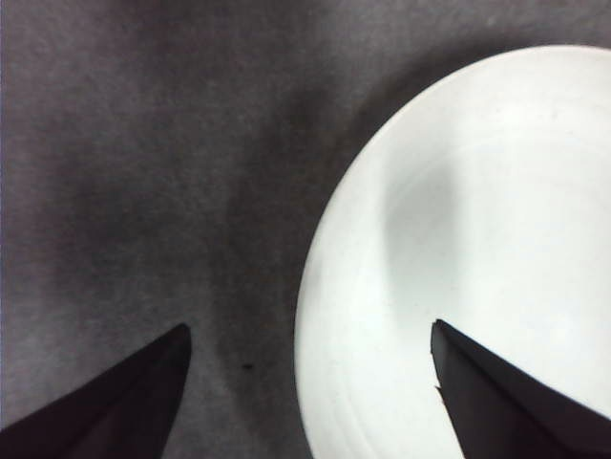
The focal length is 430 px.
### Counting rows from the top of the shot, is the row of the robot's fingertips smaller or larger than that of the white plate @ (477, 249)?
larger

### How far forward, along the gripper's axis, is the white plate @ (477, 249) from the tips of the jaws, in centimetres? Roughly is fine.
roughly 6 centimetres

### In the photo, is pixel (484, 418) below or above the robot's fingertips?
below

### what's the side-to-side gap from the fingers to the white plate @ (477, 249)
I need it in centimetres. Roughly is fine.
7 centimetres right

